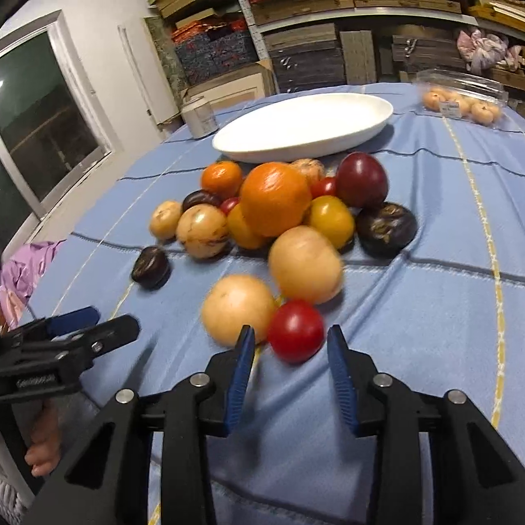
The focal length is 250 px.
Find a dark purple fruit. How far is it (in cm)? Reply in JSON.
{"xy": [386, 228], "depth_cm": 15.4}
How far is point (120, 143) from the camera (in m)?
1.075
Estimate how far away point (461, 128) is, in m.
0.274
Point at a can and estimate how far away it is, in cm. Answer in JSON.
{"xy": [196, 112], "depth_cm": 42.9}
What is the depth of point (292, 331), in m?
0.123
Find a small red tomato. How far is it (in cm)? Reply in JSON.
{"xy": [294, 336], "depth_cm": 12.2}
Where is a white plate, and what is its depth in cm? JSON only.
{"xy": [313, 124], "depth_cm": 34.2}
